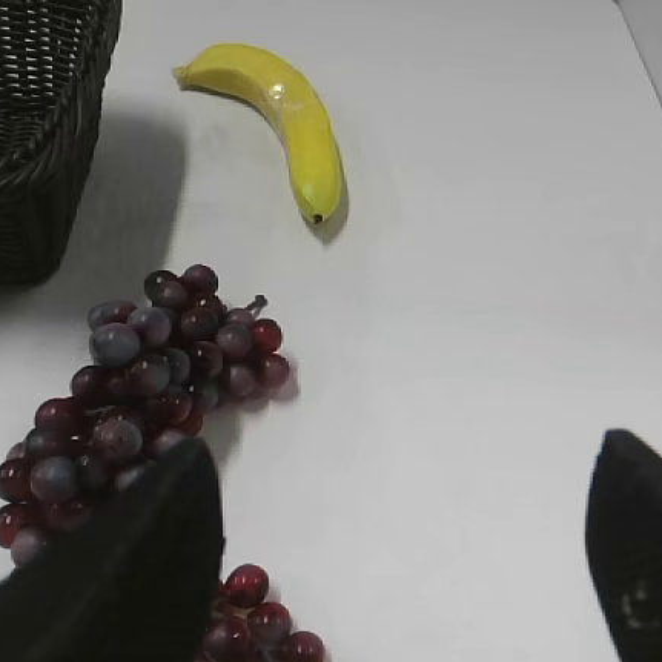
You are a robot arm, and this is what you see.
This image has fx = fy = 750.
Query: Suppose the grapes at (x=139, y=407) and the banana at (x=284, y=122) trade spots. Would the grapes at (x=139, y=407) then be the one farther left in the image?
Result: no
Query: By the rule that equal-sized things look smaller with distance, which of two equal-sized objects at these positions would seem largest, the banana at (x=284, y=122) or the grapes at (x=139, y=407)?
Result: the grapes
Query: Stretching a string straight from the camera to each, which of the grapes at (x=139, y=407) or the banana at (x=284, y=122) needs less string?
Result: the grapes
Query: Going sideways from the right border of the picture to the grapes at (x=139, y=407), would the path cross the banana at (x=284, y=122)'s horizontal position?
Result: yes
